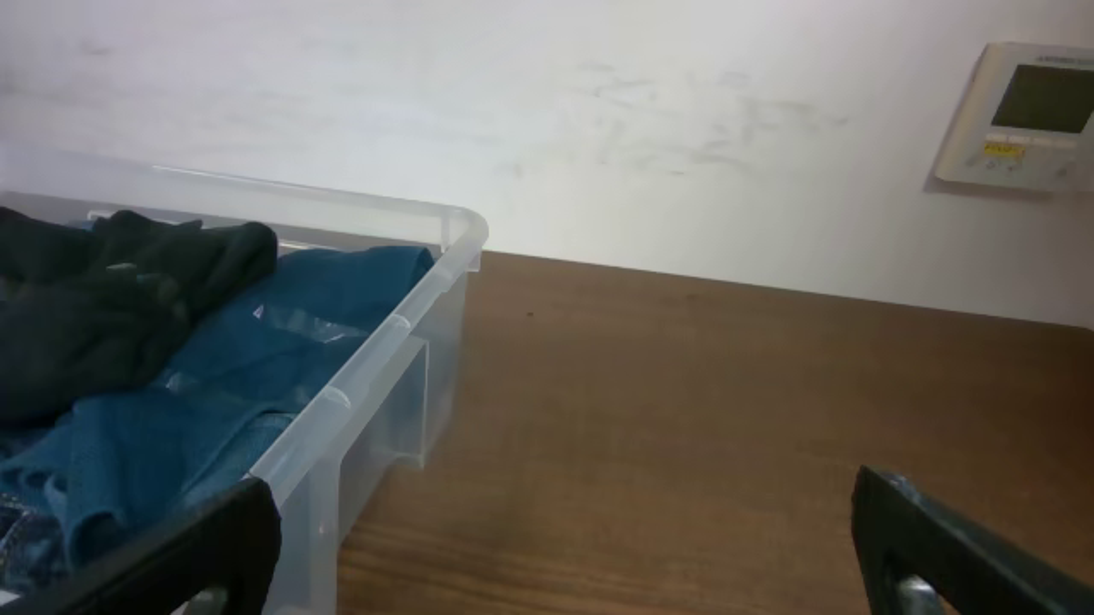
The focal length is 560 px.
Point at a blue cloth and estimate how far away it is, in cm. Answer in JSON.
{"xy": [149, 446], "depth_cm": 20.4}
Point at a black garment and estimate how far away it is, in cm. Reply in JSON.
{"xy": [108, 289], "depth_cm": 24.7}
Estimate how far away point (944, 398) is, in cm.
46.7
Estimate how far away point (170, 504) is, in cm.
18.8
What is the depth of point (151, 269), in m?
0.27
